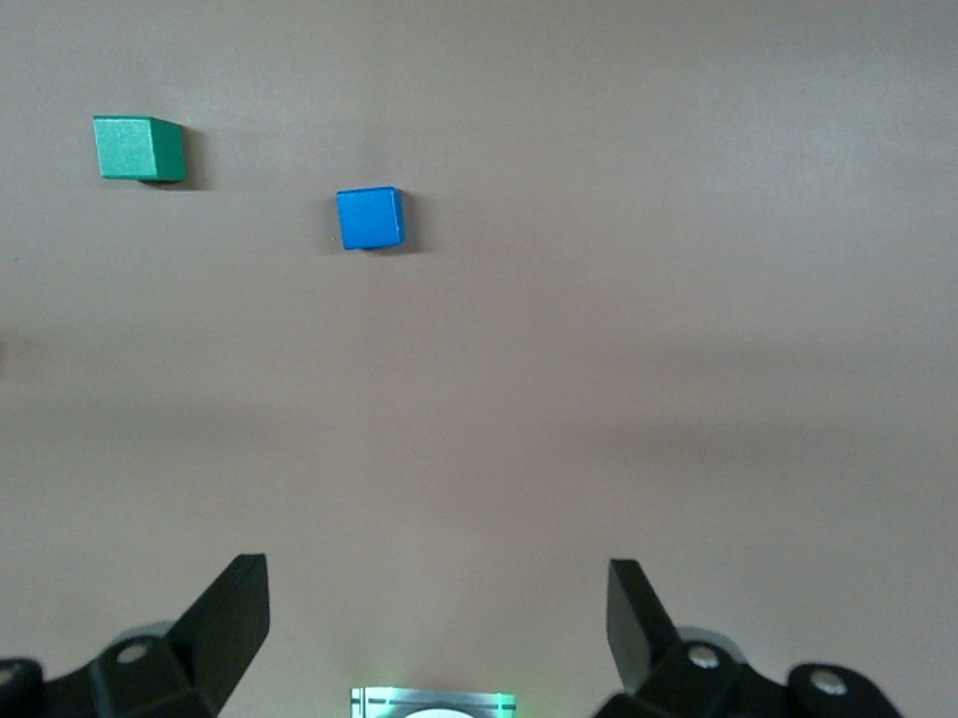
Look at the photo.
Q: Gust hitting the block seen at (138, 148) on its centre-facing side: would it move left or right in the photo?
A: Left
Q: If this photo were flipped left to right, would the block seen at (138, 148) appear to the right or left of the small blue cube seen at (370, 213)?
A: Right
